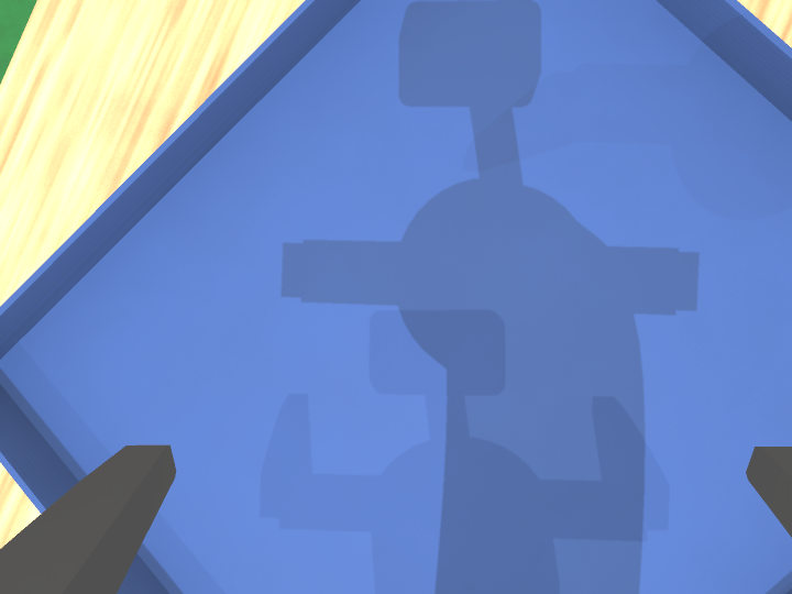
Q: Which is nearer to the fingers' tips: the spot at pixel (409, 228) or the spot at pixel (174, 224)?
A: spot at pixel (409, 228)
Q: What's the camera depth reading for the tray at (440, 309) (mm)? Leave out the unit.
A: 205
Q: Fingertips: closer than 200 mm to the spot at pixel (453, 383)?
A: yes
